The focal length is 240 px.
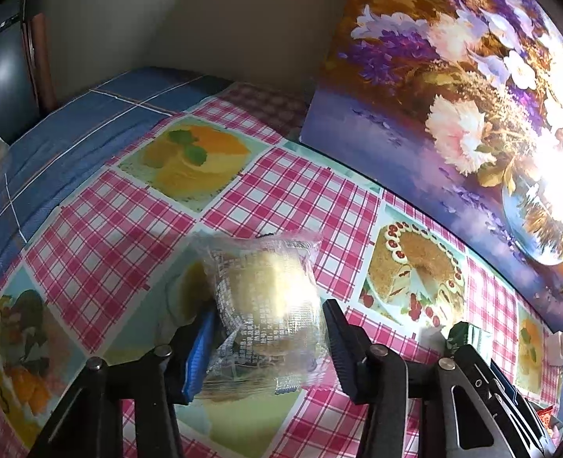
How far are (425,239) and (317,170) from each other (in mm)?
128

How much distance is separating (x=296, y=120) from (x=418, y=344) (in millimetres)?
281

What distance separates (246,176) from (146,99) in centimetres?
23.4

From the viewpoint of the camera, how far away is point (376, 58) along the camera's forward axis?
0.18 metres

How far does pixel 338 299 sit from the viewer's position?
15.8 cm

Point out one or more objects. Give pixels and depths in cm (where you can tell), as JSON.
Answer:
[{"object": "clear-wrapped pale cake", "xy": [265, 287]}, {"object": "blue cloth", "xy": [73, 130]}, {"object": "pink checked tablecloth", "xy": [289, 193], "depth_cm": 20.8}]

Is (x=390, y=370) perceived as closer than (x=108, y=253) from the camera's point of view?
Yes

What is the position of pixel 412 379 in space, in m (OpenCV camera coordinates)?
(0.046, 0.050, 0.062)

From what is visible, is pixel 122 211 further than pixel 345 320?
Yes

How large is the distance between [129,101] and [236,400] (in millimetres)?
398

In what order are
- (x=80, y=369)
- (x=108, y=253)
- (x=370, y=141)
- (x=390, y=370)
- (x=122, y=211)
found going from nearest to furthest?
(x=390, y=370) < (x=80, y=369) < (x=108, y=253) < (x=122, y=211) < (x=370, y=141)

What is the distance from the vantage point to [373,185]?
241 millimetres

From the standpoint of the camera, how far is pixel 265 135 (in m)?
0.26

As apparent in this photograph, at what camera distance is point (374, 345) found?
7.6 cm

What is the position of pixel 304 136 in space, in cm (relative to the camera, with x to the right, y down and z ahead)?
(2.6, -10.2, 25.1)

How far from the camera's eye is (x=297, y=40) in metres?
0.28

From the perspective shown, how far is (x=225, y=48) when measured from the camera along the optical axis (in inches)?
12.57

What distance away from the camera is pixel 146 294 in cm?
13.4
